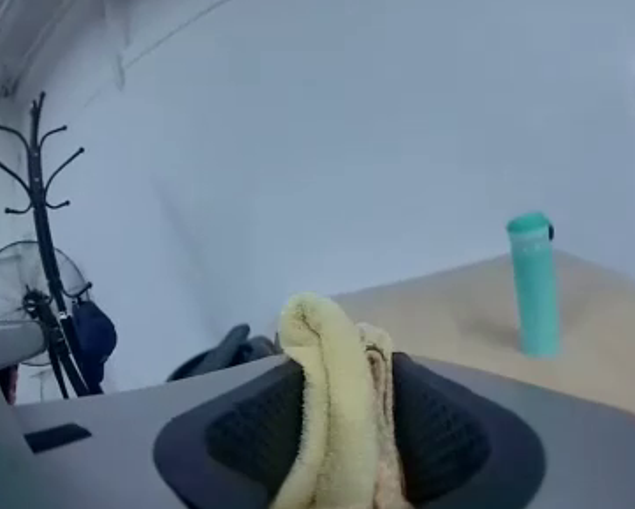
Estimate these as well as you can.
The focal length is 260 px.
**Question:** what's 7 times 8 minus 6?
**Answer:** 50

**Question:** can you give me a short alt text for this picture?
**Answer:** a gripper with dark fingers pinches a pale yellow cloth near a table in a white-walled room.

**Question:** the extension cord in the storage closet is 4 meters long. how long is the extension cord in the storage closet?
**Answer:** it's 4 meters long.

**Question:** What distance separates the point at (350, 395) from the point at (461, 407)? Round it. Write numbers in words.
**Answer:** Four centimetres

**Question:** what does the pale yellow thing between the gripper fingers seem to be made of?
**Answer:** soft, fuzzy fabric

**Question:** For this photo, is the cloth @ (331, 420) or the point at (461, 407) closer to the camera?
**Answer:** The point at (461, 407)

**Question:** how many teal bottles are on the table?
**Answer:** there's one teal bottle on the table.

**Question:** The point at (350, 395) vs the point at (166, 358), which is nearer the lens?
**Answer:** The point at (350, 395)

